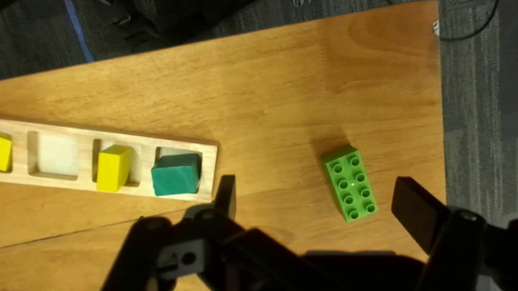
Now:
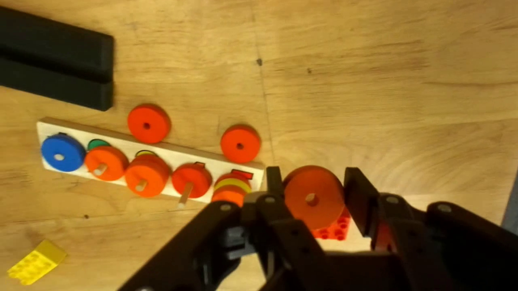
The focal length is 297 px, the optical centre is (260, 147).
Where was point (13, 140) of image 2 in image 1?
out of view
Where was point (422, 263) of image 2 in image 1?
on the gripper
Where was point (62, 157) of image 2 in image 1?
out of view
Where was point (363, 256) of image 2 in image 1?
on the gripper
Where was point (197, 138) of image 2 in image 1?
out of view
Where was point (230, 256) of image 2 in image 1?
on the gripper
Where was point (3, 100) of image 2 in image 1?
out of view
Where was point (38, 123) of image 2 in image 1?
out of view
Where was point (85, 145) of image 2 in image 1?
out of view
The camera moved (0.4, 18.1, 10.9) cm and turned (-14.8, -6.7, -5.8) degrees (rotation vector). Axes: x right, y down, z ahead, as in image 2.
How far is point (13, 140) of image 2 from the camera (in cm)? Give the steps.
Match in image 1: out of view, so can't triangulate
Estimated depth ≈ 29.8 cm
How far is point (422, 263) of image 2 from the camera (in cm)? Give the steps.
Match in image 1: it moves with the camera, so can't triangulate
Estimated depth ≈ 8.1 cm
